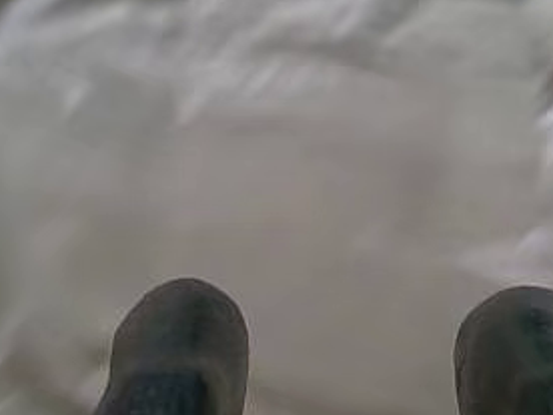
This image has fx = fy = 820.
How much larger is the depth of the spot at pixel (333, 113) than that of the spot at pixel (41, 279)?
The spot at pixel (333, 113) sits 0.070 m further back.
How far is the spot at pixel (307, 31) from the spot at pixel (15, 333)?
Just about 0.231 m.
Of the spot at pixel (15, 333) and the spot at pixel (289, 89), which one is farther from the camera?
the spot at pixel (289, 89)
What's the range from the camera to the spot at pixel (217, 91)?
The camera is 0.427 m from the spot at pixel (217, 91).
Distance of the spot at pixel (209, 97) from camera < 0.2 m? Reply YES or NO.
NO.
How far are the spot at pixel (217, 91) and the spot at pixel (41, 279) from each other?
Roughly 0.139 m in a straight line.
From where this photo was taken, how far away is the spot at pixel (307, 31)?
Approximately 0.456 m.
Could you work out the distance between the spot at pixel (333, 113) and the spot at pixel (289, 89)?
0.028 m
